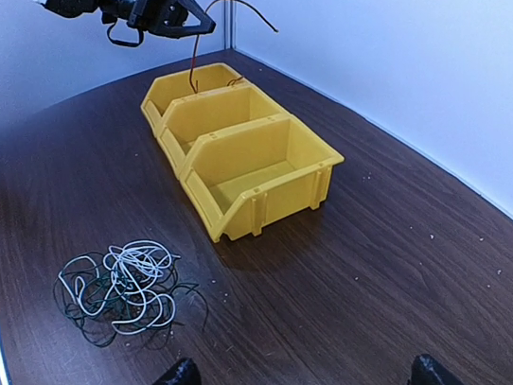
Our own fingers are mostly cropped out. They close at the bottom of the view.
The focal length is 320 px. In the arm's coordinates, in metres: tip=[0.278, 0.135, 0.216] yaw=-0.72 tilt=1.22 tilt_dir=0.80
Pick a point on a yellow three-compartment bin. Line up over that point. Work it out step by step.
Yellow three-compartment bin: at (251, 166)
Where the gripper would land: below the image
Offset right in the image ≈ -0.052 m
Offset up in the image ≈ 0.343 m
Image right, in the arm's axes = (cos(yaw), sin(yaw)) = (cos(-0.72), sin(-0.72)) = (0.752, -0.659)
Image up, in the arm's axes = (-sin(yaw), cos(yaw)) = (0.659, 0.752)
Move = offset right × image right + offset up × image up = -0.052 × (0.752, -0.659) + 0.343 × (0.659, 0.752) = (0.187, 0.292) m
Target = tip + move = (0.278, 0.135) + (0.187, 0.292) = (0.465, 0.427) m
Length of the move = √(0.187² + 0.292²) = 0.347 m
Lined up already (within 0.02 m)? 0.347 ≥ 0.02, so no
